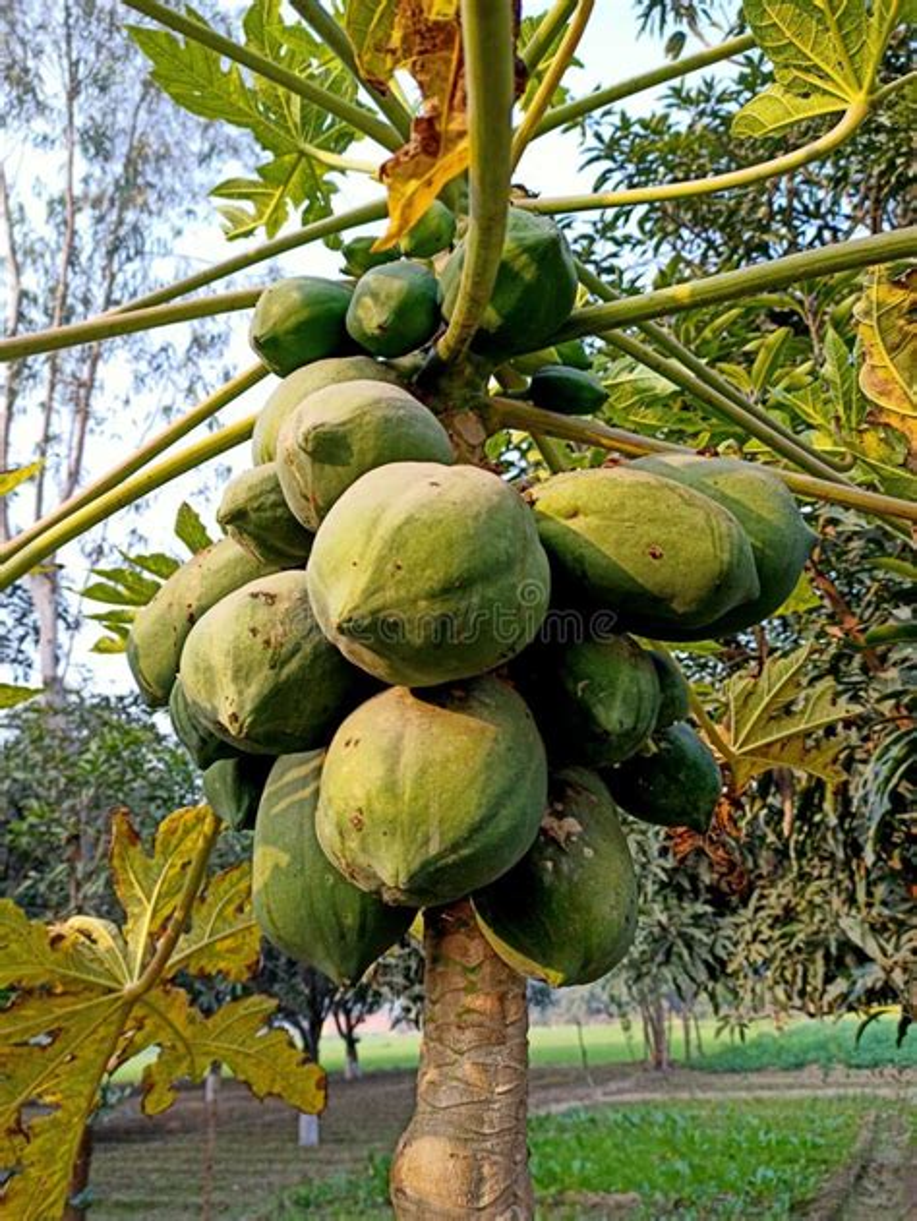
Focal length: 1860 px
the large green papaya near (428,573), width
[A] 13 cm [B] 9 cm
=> A
